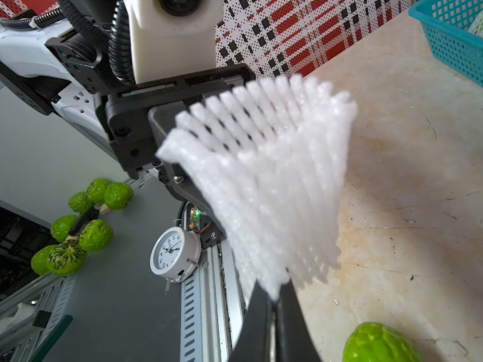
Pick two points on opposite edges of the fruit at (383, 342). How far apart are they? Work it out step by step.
Real span ~ 5.6 cm
Edge pixels: (346, 342), (408, 342)
Span in pixels = 408 - 346 = 62 px
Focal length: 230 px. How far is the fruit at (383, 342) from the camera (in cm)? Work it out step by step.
Distance = focal length * real span / span in pixels = 230 * 5.6 / 62 = 20.8 cm
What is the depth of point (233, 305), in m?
0.36
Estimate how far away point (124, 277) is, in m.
0.50
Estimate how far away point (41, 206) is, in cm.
78.4
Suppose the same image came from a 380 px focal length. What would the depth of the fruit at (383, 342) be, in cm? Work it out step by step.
Distance = focal length * real span / span in pixels = 380 * 5.6 / 62 = 34.3 cm
